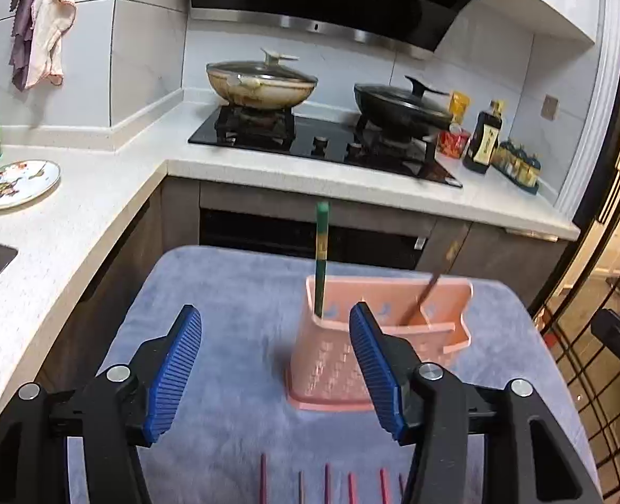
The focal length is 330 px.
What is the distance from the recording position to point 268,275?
51.1 centimetres

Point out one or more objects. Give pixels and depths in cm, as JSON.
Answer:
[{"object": "grey cloth", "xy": [230, 304], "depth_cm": 44.5}, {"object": "pink holder", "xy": [331, 362], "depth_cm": 29.2}, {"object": "green chopstick", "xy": [321, 259], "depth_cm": 22.3}]

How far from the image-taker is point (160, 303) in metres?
0.415

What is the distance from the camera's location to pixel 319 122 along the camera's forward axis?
3.597 ft

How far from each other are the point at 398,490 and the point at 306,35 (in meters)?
1.256

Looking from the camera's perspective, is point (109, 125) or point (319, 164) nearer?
point (109, 125)

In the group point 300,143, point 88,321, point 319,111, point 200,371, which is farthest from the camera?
point 319,111

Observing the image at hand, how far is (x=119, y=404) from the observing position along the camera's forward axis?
6.3cm

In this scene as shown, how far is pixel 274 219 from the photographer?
768 mm

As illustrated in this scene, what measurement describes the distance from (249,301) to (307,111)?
35.82 inches

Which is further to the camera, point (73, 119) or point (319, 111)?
point (319, 111)

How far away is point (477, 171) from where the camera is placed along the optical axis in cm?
105.1

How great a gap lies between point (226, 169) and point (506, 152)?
3.762 ft

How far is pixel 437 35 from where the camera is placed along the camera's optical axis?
900 mm

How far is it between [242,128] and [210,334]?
637 mm

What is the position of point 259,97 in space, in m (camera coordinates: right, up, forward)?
(-0.122, 0.388, 0.745)

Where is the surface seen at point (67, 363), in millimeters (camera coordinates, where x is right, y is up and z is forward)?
(-320, -162, 332)

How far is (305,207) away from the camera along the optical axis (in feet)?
2.459
